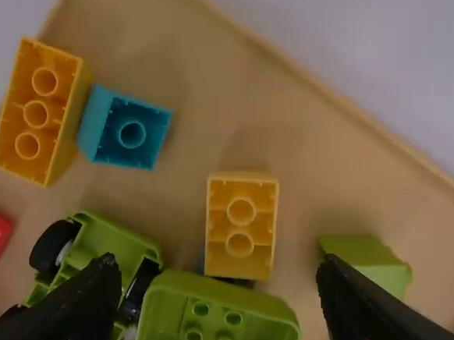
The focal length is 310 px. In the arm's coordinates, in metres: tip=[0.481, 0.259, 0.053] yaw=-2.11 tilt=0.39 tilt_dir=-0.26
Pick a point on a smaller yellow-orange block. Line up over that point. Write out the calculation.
Smaller yellow-orange block: at (242, 199)
Where the gripper would land: (228, 225)
Gap right in the image ≈ 0.007 m
Gap up in the image ≈ 0.012 m
Image right, in the arm's axes = (cos(yaw), sin(yaw)) = (cos(-2.11), sin(-2.11)) = (-0.513, -0.858)
Image up, in the arm's axes = (-sin(yaw), cos(yaw)) = (0.858, -0.513)
Move = gap right × image right + gap up × image up = 0.007 × (-0.513, -0.858) + 0.012 × (0.858, -0.513) = (0.007, -0.012) m
New position = tip + move = (0.481, 0.259) + (0.007, -0.012) = (0.488, 0.247) m
Distance to move = √(0.007² + (-0.012)²) = 0.014 m
Lined up before moving (within 0.02 m)? 0.014 < 0.02, so yes
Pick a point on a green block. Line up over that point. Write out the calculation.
Green block: at (362, 251)
Where the gripper would land: (228, 225)
Gap right in the image ≈ 0.062 m
Gap up in the image ≈ -0.013 m
Image right, in the arm's axes = (cos(yaw), sin(yaw)) = (cos(-2.11), sin(-2.11)) = (-0.513, -0.858)
Image up, in the arm's axes = (-sin(yaw), cos(yaw)) = (0.858, -0.513)
Move = gap right × image right + gap up × image up = 0.062 × (-0.513, -0.858) + (-0.013) × (0.858, -0.513) = (-0.043, -0.047) m
New position = tip + move = (0.481, 0.259) + (-0.043, -0.047) = (0.438, 0.212) m
Distance to move = √((-0.043)² + (-0.047)²) = 0.064 m
Lined up before moving (within 0.02 m)? 0.064 ≥ 0.02, so no
